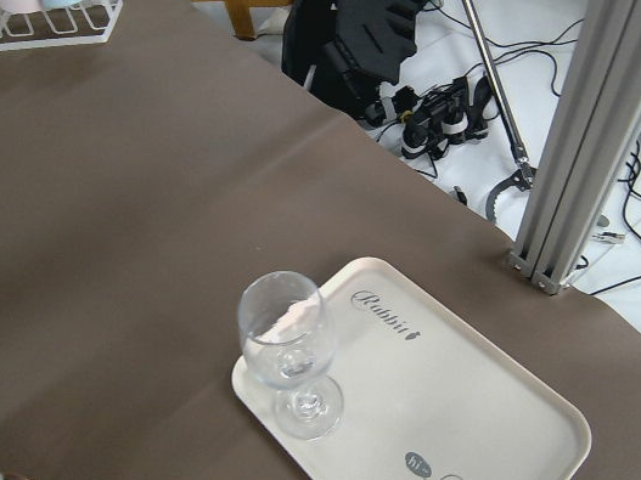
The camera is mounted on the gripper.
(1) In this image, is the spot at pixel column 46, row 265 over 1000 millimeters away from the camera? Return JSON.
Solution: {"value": false}
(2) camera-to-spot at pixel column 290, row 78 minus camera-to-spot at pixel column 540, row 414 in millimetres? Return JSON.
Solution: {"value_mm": 352}
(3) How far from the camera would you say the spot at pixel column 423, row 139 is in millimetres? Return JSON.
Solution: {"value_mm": 842}
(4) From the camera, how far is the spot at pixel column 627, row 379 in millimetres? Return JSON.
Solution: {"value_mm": 556}
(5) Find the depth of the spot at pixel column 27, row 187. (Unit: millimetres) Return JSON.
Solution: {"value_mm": 803}
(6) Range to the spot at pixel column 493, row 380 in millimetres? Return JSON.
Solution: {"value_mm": 568}
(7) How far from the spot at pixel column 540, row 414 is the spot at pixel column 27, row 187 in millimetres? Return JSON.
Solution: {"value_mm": 723}
